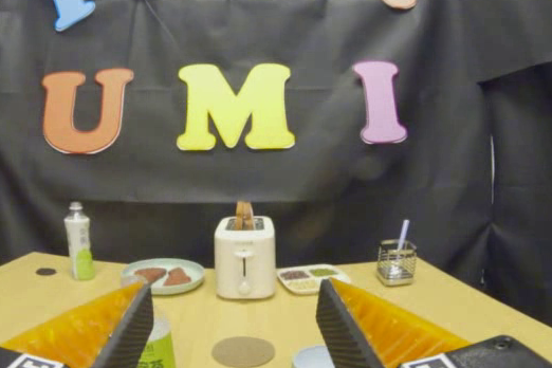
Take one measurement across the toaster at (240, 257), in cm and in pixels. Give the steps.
Real span ≈ 11.6 cm
Edges: (214, 259), (273, 256)
Apparent span = √((273 - 214)² + (259 - 256)²) = 59 px
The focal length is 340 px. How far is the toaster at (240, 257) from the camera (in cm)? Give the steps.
Distance from the camera = focal length · real span / apparent span = 340 · 11.6 / 59 = 66.8 cm
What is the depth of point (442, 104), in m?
0.980
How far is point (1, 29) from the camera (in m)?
0.923
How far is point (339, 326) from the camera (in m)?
0.107
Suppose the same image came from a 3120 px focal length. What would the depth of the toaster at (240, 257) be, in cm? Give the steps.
Distance from the camera = focal length · real span / apparent span = 3120 · 11.6 / 59 = 613.4 cm
